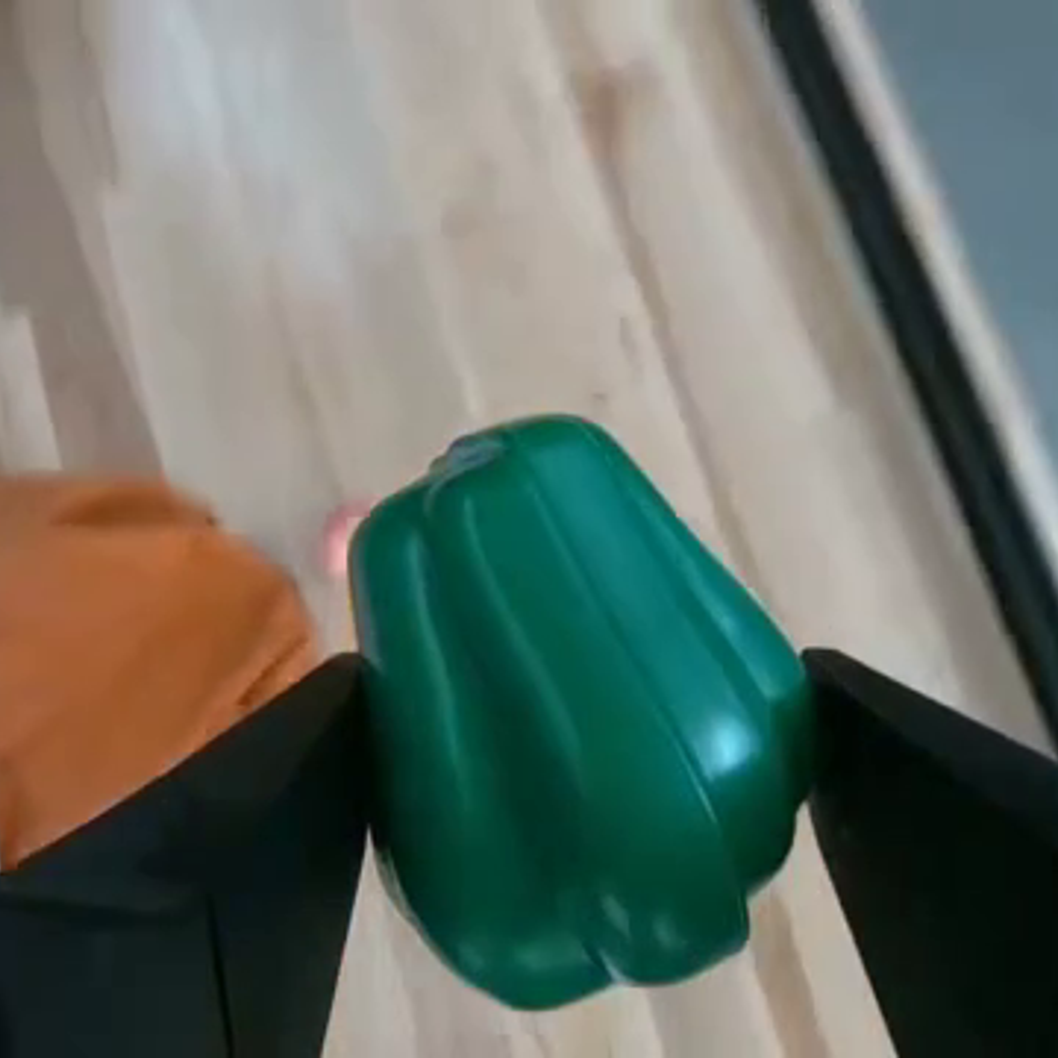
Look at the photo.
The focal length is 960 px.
Find the distance between the orange cloth @ column 130, row 621 and the green toy pepper @ column 589, row 686. Roughly is fine.
=> 343 millimetres.
Estimate the green toy pepper @ column 589, row 686's real width, not how big it looks in the image. Roughly is fine.
=> 42 millimetres.
which of the green toy pepper @ column 589, row 686 and the orange cloth @ column 130, row 621 does the camera see from farther away
=> The orange cloth.
